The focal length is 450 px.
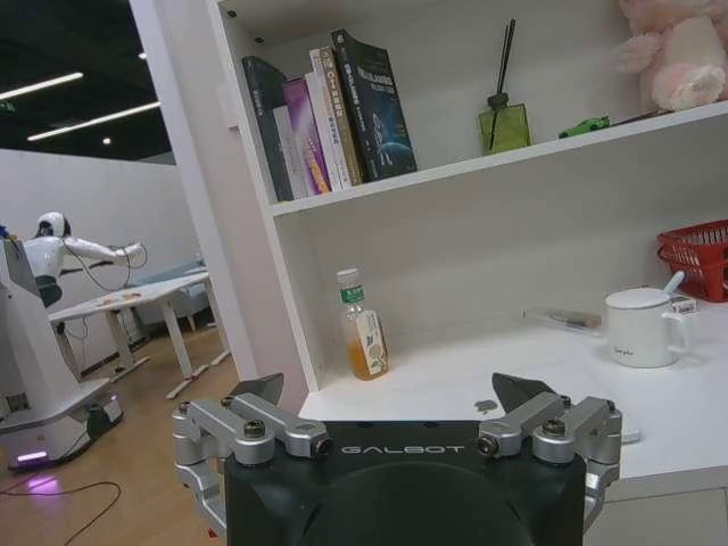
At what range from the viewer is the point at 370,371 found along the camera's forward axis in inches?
31.23

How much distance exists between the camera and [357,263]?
3.231ft

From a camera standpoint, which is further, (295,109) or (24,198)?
(24,198)

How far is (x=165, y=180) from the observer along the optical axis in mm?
6064

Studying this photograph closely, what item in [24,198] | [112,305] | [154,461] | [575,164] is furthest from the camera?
[24,198]

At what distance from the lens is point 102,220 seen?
15.581ft

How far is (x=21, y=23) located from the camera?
4392 mm

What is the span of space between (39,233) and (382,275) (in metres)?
2.726

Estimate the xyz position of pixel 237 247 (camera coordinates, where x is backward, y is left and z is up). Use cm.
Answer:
(-101.2, 29.5, 7.1)

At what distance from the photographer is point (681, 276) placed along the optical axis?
0.518 m

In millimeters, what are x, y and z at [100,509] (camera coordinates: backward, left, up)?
(-1945, 1176, -1017)

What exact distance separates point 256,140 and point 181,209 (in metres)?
5.345

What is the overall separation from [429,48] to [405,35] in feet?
0.175

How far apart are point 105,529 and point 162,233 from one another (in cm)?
450.6

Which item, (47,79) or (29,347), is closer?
(29,347)

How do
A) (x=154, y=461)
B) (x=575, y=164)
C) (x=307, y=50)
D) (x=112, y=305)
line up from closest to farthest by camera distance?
(x=307, y=50)
(x=575, y=164)
(x=154, y=461)
(x=112, y=305)

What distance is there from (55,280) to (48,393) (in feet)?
2.313

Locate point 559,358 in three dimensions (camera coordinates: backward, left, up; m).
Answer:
(-0.715, -0.308, -0.129)

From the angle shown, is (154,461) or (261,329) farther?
(154,461)

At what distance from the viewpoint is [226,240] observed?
1.011 metres

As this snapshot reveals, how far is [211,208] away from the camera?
39.07 inches

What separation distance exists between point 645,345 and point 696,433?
0.166 m

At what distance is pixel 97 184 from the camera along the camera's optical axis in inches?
188.64
